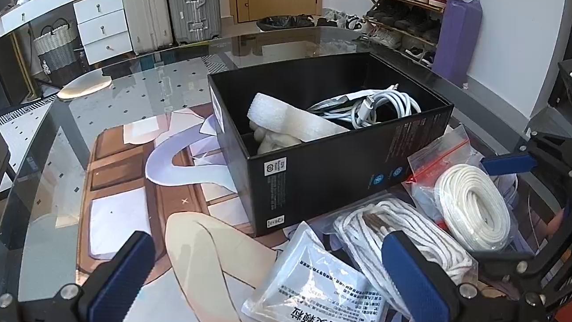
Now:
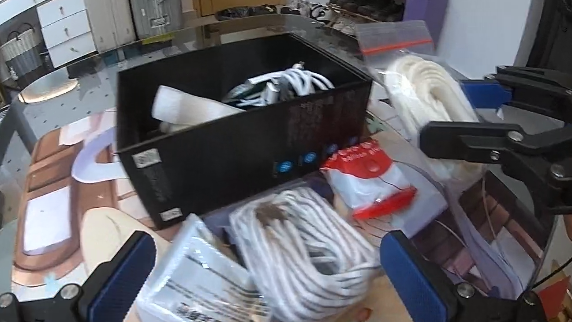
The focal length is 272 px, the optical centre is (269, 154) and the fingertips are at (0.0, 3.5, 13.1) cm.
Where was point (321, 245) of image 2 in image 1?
[424, 248]
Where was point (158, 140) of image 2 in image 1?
[287, 150]
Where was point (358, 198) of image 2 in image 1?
[441, 209]
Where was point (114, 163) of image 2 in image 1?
[195, 166]
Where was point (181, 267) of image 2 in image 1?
[294, 273]
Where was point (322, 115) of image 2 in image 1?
[415, 134]
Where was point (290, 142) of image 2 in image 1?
[388, 158]
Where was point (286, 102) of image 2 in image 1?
[392, 121]
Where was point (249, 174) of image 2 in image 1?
[348, 185]
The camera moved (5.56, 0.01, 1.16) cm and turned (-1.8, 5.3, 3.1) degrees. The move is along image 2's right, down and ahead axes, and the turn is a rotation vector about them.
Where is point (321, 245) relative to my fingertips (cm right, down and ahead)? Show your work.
In image 1: (424, 248)
Lens distortion: too large to triangulate
Depth ~ 12.6 cm
Right of the camera ~ 2.6 cm
Down from the camera ~ 4.5 cm
From the fingertips = (right, down, depth) - fingertips = (2.6, 4.5, 12.6) - (0.0, 3.5, 13.1) = (2.6, 1.0, -0.5) cm
If I closed now, would that point be between the fingertips? maybe
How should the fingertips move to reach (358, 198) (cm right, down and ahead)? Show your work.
In image 1: (441, 209)
Lens distortion: too large to triangulate
Depth ~ 17.7 cm
Right of the camera ~ 6.1 cm
Down from the camera ~ 3.0 cm
From the fingertips = (right, down, depth) - fingertips = (6.1, 3.0, 17.7) - (0.0, 3.5, 13.1) = (6.1, -0.5, 4.6) cm
If I closed now, would that point be between the fingertips? no
